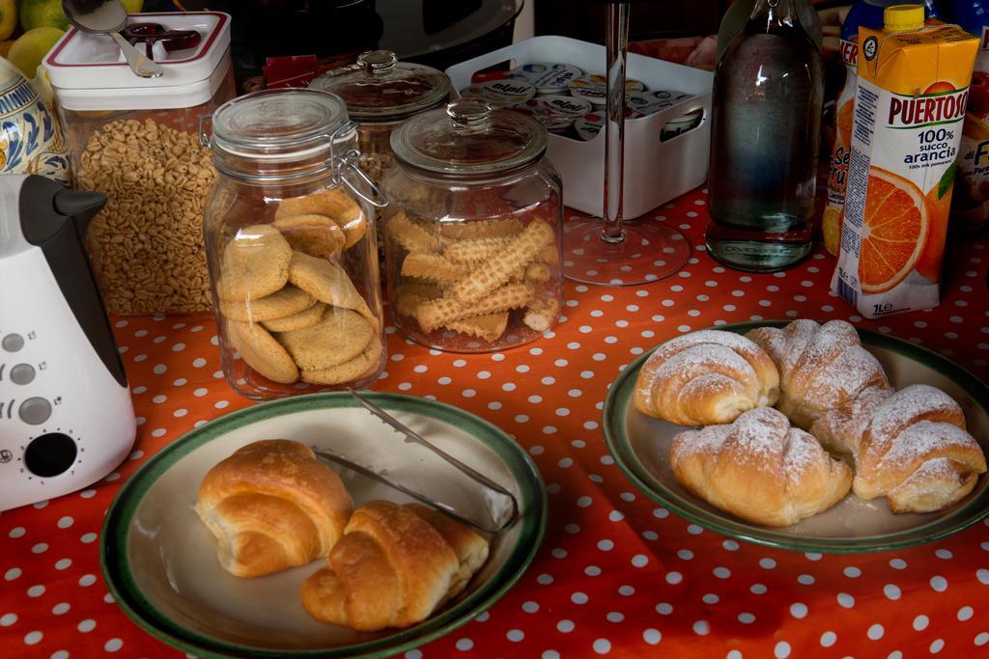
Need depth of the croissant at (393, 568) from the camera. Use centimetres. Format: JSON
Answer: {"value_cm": 86.8}
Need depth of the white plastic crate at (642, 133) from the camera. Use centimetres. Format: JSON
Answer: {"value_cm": 124.1}
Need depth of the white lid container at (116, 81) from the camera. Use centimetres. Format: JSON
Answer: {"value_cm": 107.6}
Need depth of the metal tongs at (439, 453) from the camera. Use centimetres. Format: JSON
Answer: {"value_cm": 97.3}
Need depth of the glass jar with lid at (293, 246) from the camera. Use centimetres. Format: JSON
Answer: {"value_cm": 104.2}
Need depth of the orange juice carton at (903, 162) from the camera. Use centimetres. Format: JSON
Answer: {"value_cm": 107.9}
